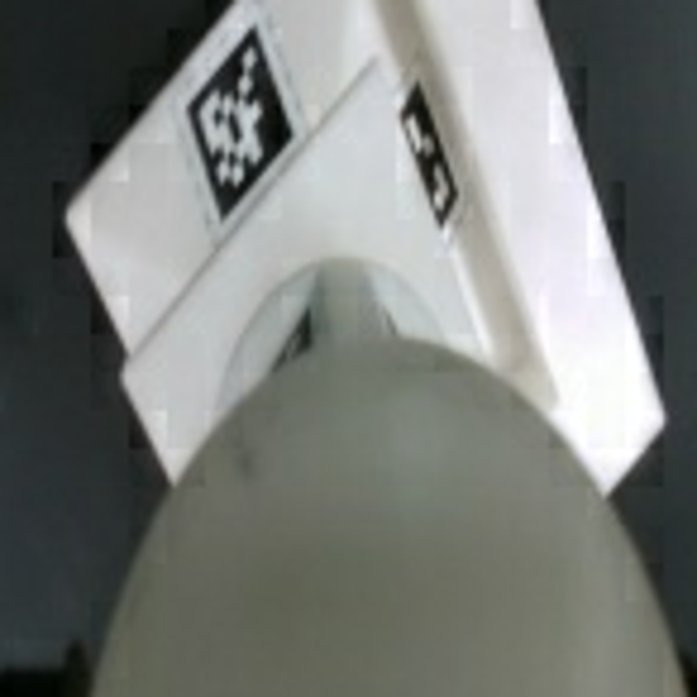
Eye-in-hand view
Looking through the camera, the surface at (x=107, y=183) is about 0.182 m away.
The distance between the camera and the surface at (x=594, y=21) comes out to 0.198 m.
The surface at (x=689, y=221) sits 0.211 m from the camera.
The surface at (x=498, y=16) is at a depth of 0.164 m.
In camera coordinates, the surface at (x=212, y=2) has a depth of 0.185 m.
In this image, the depth of the surface at (x=475, y=54) is roughly 0.165 m.
